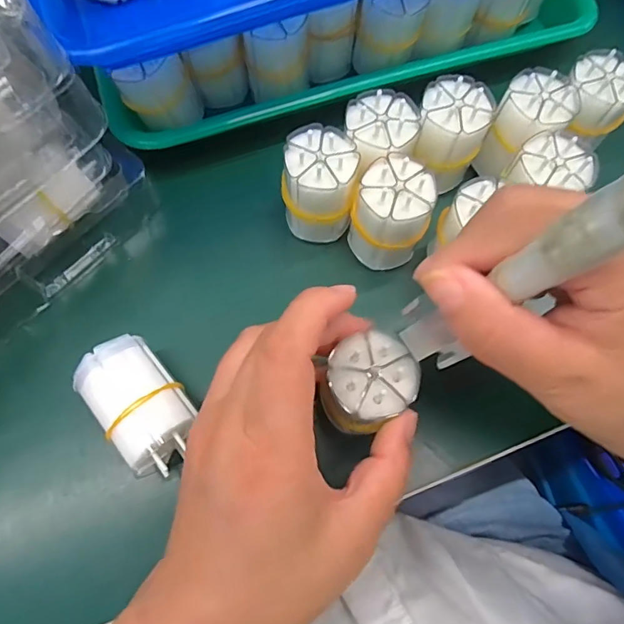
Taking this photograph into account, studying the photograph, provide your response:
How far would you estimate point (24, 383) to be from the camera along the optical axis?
0.885 feet

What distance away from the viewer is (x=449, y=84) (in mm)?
252

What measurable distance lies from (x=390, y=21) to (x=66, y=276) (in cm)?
23.8

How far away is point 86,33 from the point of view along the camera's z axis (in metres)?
0.247

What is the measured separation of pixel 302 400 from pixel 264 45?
0.209m

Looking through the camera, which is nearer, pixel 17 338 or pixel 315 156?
pixel 315 156

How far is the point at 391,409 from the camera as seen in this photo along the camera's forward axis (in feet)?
0.651

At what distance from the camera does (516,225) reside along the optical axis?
15.7 cm

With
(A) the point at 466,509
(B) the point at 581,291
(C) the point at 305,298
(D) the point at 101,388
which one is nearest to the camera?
(B) the point at 581,291

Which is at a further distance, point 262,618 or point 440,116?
point 440,116

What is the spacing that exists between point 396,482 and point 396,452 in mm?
12

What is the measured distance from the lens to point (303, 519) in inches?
6.31

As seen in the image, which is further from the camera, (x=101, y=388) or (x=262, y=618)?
(x=101, y=388)

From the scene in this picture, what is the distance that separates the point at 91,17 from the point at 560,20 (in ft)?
0.999

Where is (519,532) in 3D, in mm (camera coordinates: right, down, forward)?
(160, 170, 367)

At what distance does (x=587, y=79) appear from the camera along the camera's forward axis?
0.257 m

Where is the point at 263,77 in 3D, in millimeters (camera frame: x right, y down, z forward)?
(-29, -142, 285)

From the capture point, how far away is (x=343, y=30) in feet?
0.957

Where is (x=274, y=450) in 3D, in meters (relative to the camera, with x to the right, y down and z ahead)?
(-0.013, 0.047, 0.160)

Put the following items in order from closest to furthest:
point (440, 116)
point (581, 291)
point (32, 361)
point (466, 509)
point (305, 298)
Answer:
point (581, 291)
point (305, 298)
point (440, 116)
point (32, 361)
point (466, 509)

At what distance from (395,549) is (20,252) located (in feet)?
0.914

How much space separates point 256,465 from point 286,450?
0.44 inches

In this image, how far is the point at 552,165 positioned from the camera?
238mm
